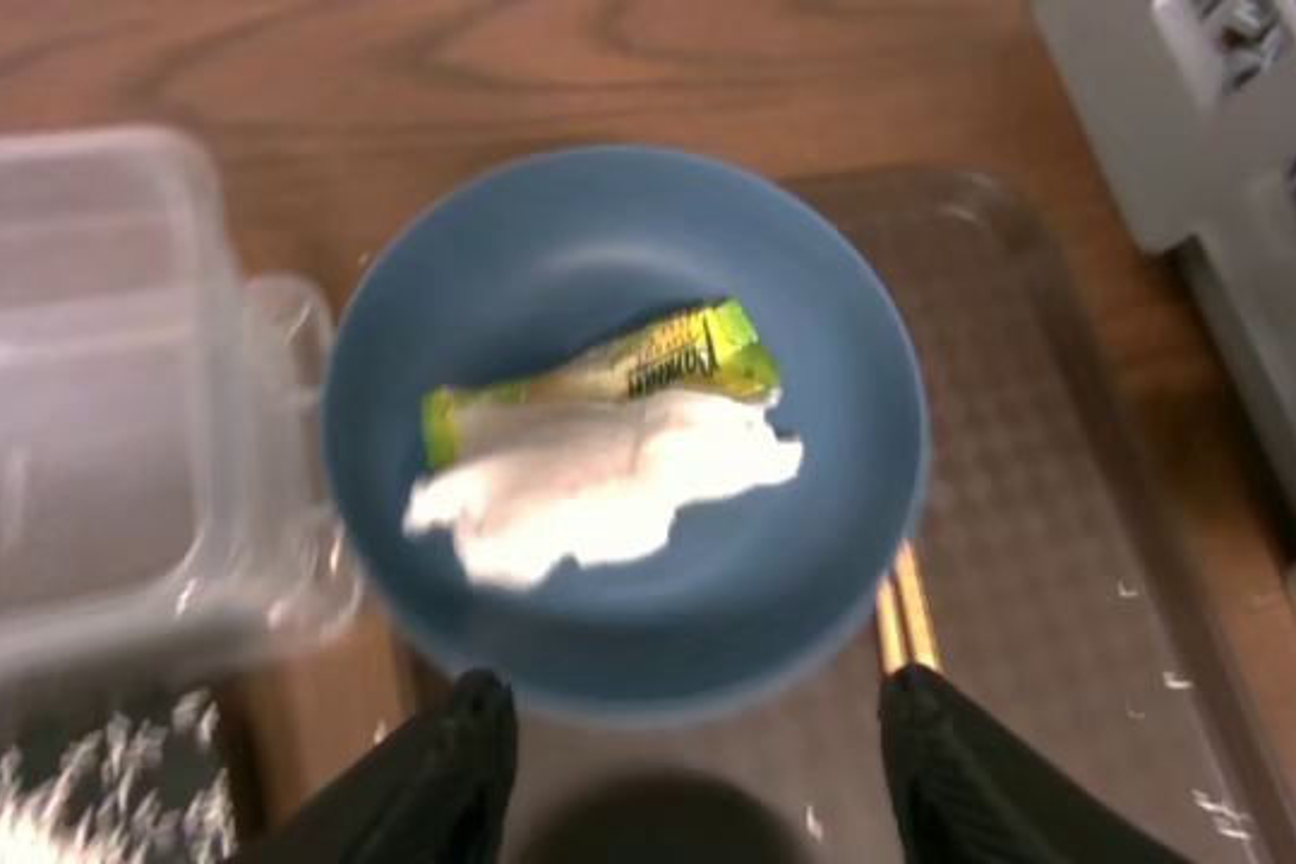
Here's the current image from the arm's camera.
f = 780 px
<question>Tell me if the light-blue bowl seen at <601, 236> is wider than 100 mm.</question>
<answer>Yes.</answer>
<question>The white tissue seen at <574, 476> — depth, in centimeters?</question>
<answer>26.0</answer>
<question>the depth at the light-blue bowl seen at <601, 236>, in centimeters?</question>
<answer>30.7</answer>
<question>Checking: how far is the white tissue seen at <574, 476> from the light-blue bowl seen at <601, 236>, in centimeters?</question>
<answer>10.3</answer>
